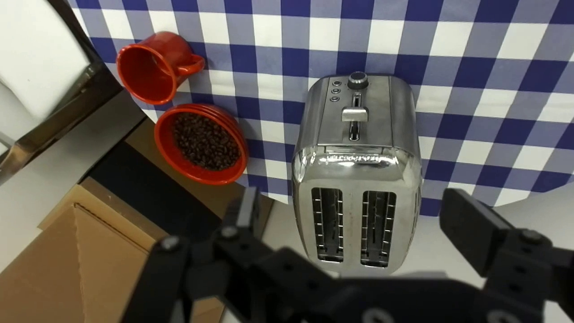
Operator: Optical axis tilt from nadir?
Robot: roughly 41°
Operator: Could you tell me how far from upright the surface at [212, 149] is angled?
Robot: roughly 86°
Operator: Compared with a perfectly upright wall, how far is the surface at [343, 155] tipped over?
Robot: roughly 46°
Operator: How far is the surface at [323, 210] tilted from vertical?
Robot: roughly 51°
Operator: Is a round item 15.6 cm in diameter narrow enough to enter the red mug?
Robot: nope
